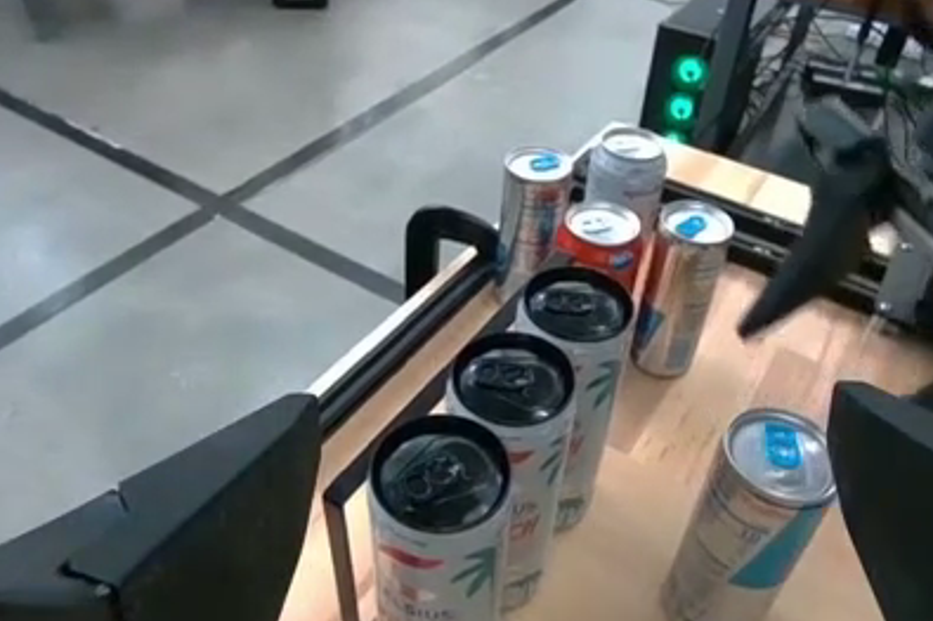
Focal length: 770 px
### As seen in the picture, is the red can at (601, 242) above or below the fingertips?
Above

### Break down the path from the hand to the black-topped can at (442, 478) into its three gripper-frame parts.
Left 0.027 metres, down 0.110 metres, forward 0.155 metres

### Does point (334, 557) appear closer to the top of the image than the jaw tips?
No

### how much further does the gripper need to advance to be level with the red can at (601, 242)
~0.423 metres

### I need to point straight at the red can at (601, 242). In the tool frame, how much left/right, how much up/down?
Right 0.069 metres, down 0.093 metres

